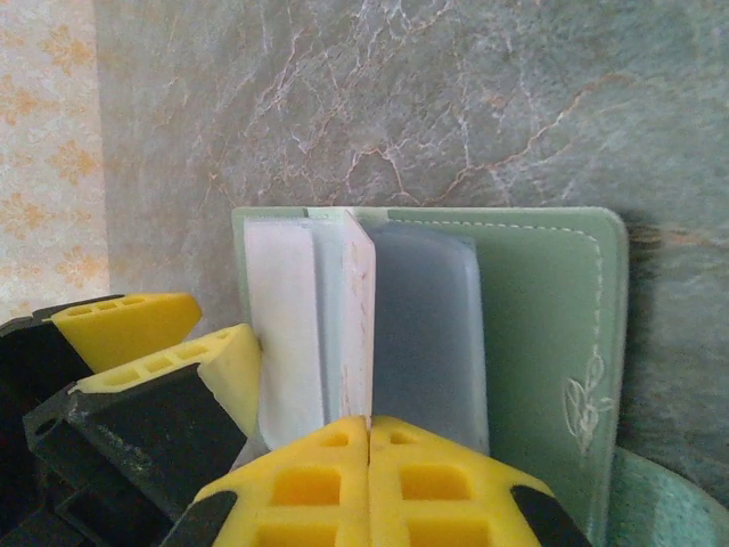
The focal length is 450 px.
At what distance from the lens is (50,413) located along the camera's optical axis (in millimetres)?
129

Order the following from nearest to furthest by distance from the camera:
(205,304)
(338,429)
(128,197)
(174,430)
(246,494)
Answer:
1. (246,494)
2. (338,429)
3. (174,430)
4. (205,304)
5. (128,197)

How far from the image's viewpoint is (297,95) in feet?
0.53

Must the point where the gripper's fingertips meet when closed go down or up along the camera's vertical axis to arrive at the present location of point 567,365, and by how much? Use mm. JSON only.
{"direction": "up", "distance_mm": 18}

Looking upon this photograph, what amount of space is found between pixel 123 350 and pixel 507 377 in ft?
0.64

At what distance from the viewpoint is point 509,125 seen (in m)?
0.09

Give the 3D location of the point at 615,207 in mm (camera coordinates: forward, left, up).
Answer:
(76, -42, 11)

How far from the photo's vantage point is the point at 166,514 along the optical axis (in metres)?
0.14

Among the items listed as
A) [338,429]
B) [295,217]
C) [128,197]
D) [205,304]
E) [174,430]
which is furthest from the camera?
[128,197]

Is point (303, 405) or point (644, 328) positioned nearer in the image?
point (644, 328)

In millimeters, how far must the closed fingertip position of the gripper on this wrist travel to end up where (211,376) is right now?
76

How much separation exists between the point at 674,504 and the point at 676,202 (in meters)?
0.05

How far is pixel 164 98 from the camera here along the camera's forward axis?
30.9 cm

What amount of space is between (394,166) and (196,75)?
0.610ft

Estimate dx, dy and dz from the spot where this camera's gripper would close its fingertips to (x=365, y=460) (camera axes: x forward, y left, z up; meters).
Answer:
(-0.022, 0.001, 0.004)

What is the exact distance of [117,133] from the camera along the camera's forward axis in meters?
0.47

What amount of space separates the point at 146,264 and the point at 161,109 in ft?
0.48

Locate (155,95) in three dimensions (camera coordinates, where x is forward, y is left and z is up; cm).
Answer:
(32.9, 15.9, 13.0)

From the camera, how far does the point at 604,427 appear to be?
74 millimetres

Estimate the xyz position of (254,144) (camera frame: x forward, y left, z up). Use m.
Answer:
(0.193, 0.050, 0.055)

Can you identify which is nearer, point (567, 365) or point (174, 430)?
point (567, 365)

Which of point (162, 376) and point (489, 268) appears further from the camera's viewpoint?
point (162, 376)

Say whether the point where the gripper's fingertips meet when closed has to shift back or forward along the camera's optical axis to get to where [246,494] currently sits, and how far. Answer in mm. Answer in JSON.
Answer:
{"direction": "back", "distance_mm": 30}

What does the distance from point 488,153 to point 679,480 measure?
0.224ft

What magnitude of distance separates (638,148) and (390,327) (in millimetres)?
58

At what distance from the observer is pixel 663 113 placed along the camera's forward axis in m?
0.07

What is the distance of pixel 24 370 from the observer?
7.41 inches
